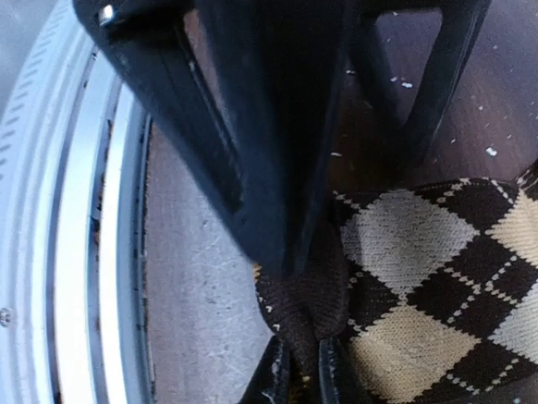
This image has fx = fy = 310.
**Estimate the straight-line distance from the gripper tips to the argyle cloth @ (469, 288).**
roughly 6.1 centimeters

